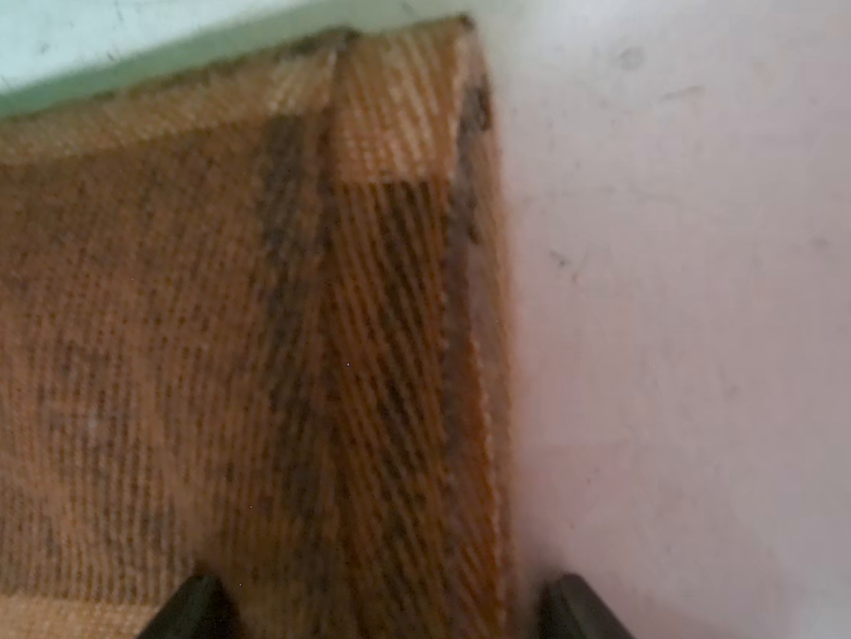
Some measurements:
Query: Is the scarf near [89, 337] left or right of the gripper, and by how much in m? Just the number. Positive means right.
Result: -0.055
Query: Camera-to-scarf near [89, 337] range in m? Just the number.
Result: 0.089
